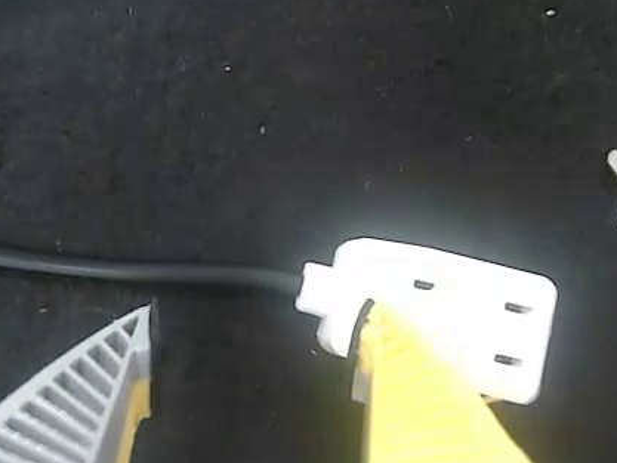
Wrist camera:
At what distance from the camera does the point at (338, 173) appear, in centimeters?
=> approx. 17.5cm
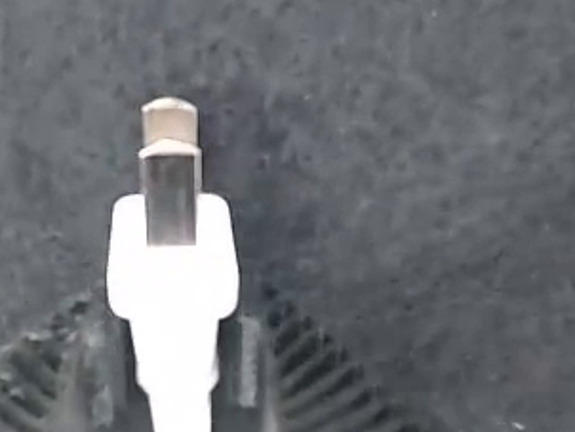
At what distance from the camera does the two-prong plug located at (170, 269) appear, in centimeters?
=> approx. 9.9cm
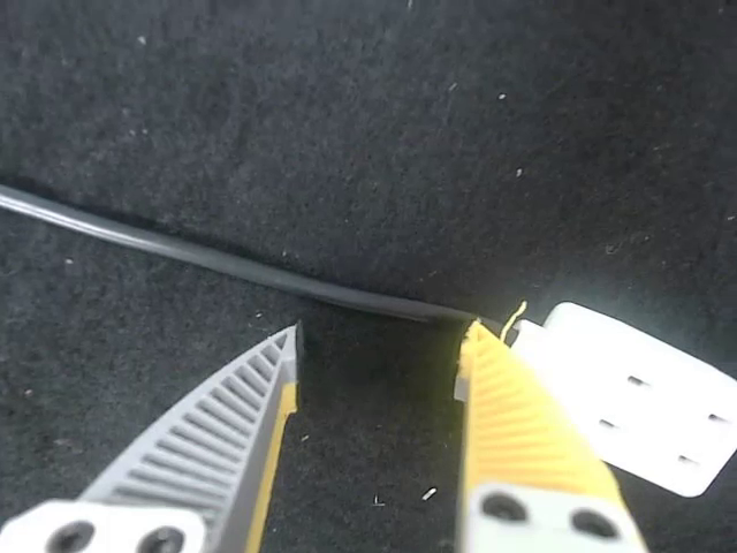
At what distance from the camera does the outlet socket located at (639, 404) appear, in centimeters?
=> approx. 11.9cm
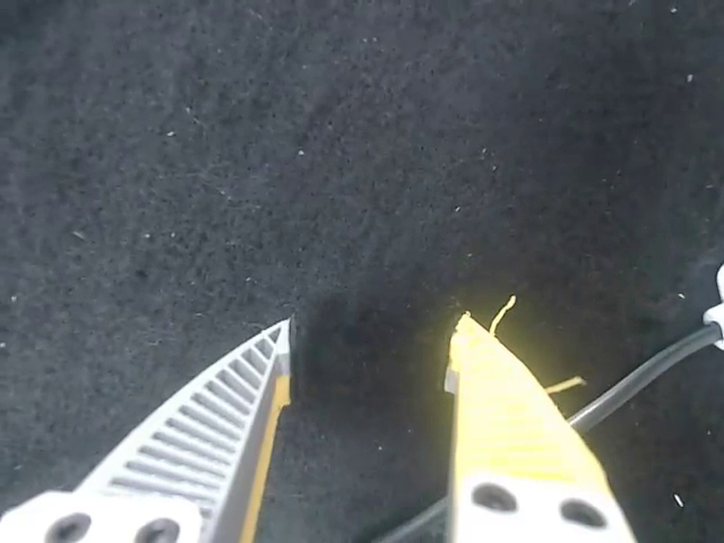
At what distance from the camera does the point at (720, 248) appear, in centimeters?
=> approx. 13.8cm
